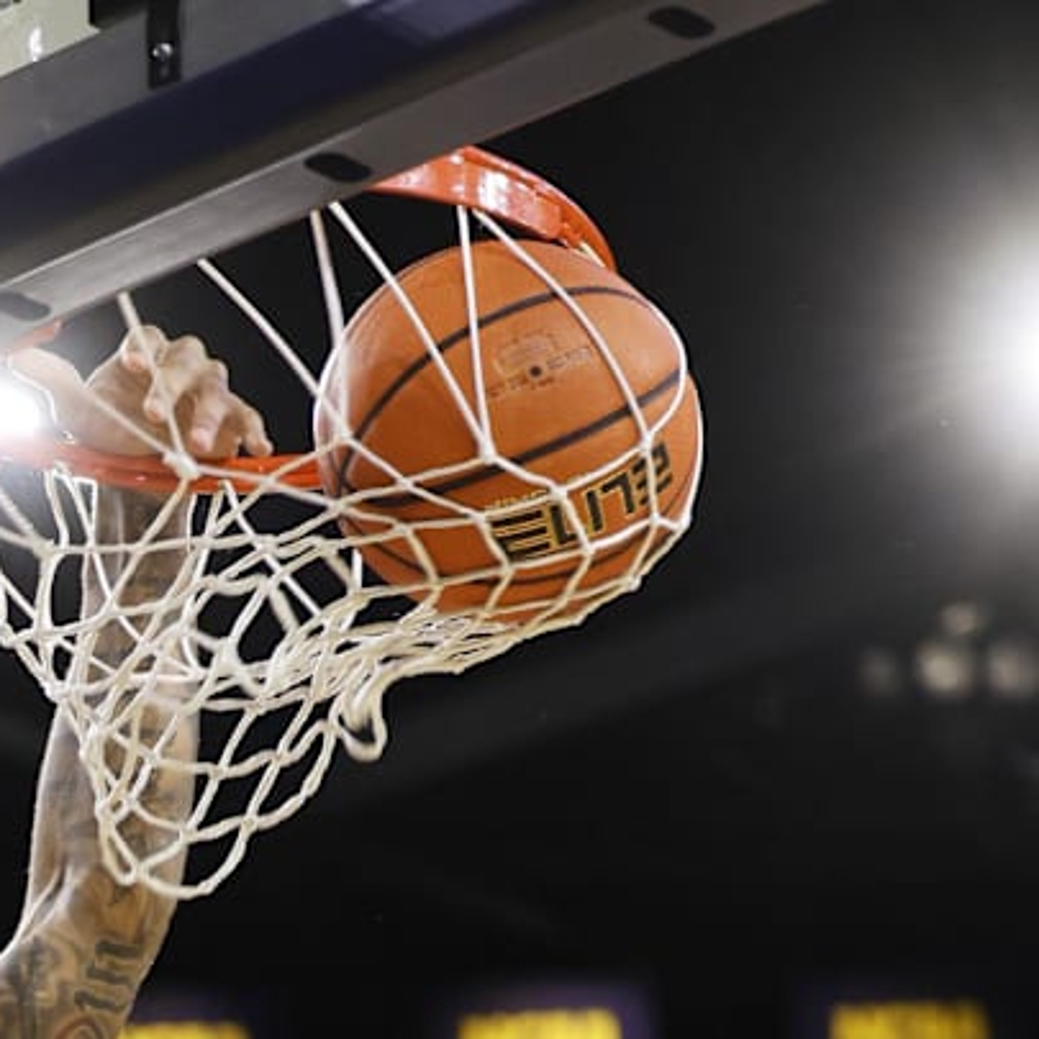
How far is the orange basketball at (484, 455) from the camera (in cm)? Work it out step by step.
Edges: (312, 431), (704, 431)
Actual span: about 20.9 cm
Span in pixels = 704 - 312 = 392 px
Focal length: about 6390 px
Distance = focal length * actual span / span in pixels = 6390 * 20.9 / 392 = 340.7 cm
